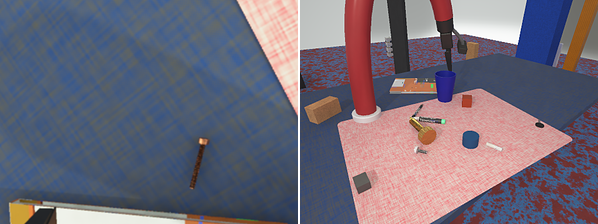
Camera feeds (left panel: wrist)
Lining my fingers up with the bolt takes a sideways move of 0.021 m right.
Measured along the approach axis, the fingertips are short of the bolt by 0.070 m.
